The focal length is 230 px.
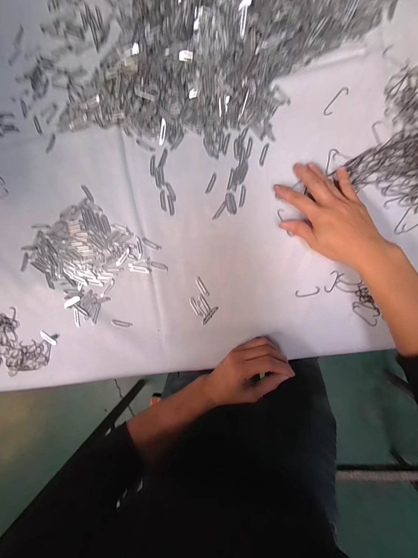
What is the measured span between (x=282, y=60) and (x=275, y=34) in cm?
3.1

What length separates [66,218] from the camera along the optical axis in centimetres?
40.0

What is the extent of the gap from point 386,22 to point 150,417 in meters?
0.64

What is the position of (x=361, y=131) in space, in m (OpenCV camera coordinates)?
(0.215, -0.207, 0.330)

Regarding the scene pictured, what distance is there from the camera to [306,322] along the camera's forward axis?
1.163ft

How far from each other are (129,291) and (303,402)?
0.42 m

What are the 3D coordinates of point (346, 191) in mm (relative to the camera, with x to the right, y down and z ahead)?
(184, -118, 314)

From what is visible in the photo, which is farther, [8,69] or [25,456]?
[25,456]

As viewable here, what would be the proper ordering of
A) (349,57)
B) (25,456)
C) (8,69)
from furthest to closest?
(25,456) → (8,69) → (349,57)

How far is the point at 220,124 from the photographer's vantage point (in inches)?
13.93

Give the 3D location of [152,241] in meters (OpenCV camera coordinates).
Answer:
(-0.092, -0.061, 0.383)

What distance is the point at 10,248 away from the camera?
41.6 centimetres

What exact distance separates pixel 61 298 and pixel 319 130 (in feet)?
1.60

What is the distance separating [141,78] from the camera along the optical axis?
1.135ft

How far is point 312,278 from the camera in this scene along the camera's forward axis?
0.35m

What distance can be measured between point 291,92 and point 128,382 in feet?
4.38

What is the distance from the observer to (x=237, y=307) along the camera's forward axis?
14.54 inches

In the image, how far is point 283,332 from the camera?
14.02 inches

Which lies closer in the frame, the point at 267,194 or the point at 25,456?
the point at 267,194

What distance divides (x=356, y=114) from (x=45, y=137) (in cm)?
48.3

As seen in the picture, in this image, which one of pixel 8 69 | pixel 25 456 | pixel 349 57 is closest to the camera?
pixel 349 57

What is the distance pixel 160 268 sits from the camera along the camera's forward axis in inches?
15.12

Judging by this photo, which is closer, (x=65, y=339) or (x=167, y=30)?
(x=167, y=30)
